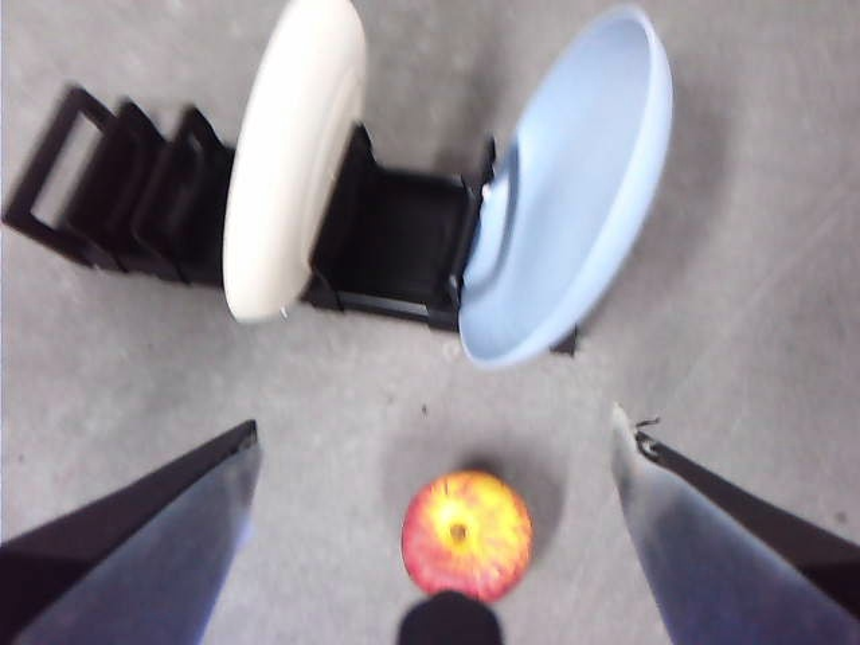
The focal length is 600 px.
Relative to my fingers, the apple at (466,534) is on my right.
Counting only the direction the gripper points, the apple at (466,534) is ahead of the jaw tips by 5.5 inches.
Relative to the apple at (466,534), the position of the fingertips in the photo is higher.
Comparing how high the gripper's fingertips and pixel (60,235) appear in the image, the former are lower.
